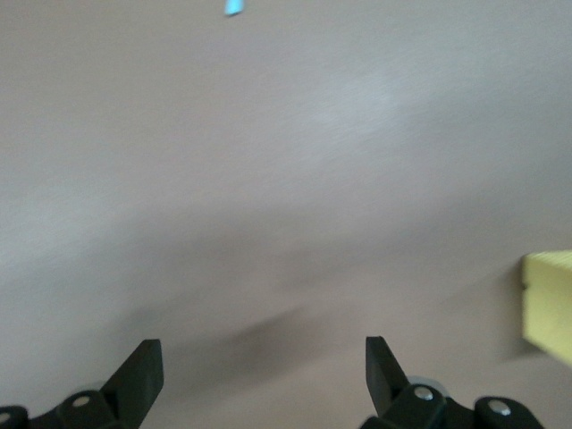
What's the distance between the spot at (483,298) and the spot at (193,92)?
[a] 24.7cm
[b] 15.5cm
a
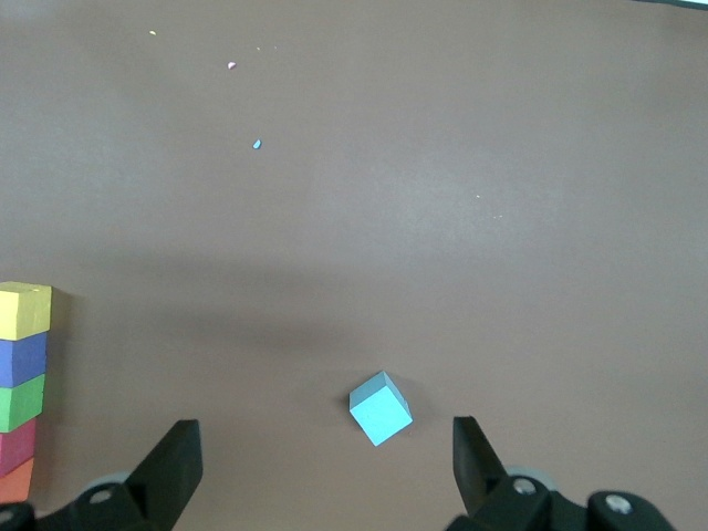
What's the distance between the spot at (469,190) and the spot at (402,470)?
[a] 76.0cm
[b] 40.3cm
b
